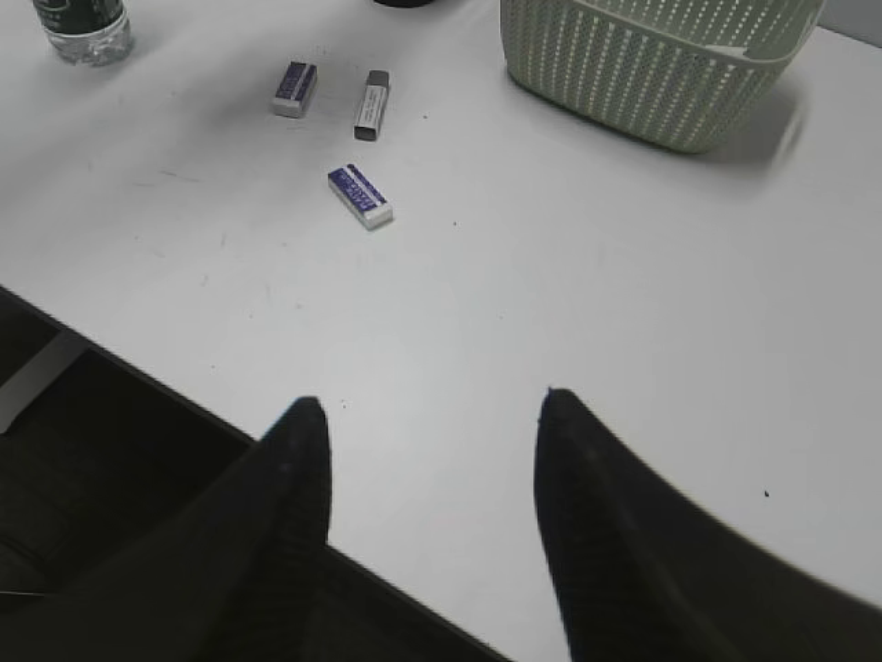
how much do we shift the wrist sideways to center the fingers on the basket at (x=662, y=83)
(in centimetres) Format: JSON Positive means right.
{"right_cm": 15.2}
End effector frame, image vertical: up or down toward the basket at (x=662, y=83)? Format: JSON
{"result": "up"}
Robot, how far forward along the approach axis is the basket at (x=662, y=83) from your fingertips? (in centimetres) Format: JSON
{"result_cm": 35.5}
